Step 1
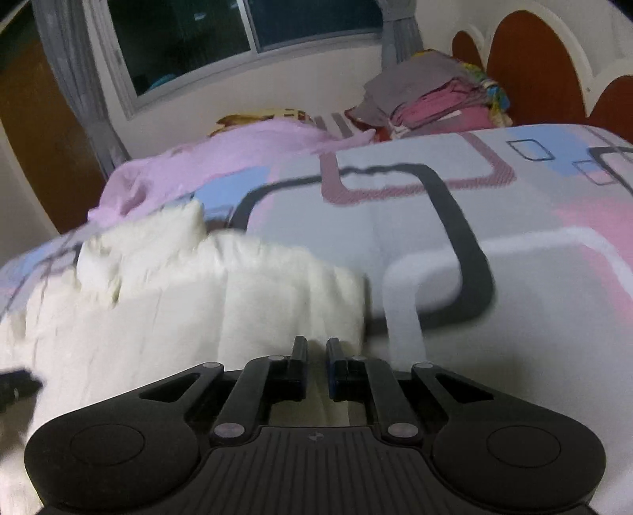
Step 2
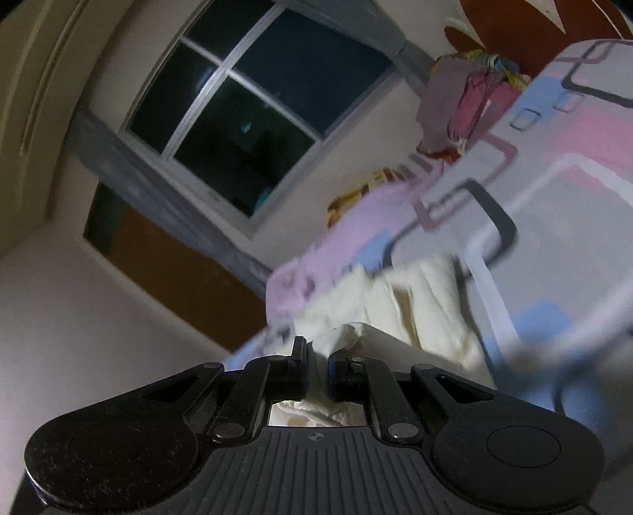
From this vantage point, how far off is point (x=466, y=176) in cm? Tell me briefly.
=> Approximately 52.0cm.
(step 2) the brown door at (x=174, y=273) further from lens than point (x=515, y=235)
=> yes
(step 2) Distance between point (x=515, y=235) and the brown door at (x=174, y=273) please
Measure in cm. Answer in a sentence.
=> It comes to 256.3cm.
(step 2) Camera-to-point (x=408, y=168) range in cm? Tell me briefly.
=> Around 163.8cm.
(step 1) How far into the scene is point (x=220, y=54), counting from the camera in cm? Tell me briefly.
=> 130.6cm, roughly.
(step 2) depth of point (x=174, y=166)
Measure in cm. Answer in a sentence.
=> It's roughly 199.2cm from the lens.
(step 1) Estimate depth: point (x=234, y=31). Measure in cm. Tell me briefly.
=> Estimated at 121.8cm.
